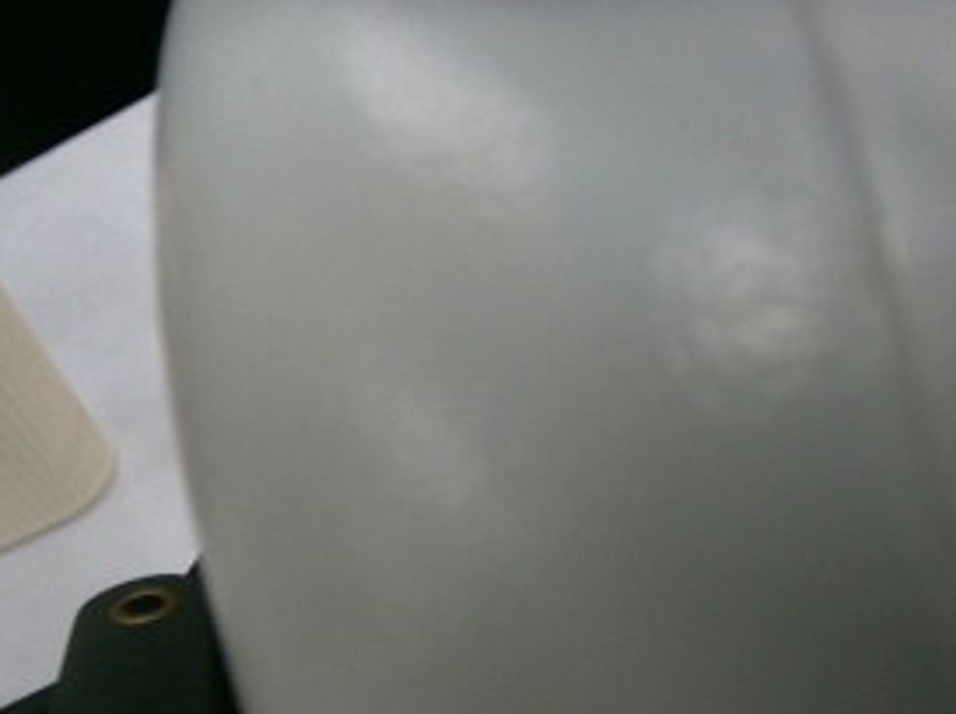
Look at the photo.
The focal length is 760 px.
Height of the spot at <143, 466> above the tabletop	0 millimetres.
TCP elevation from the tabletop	185 millimetres.
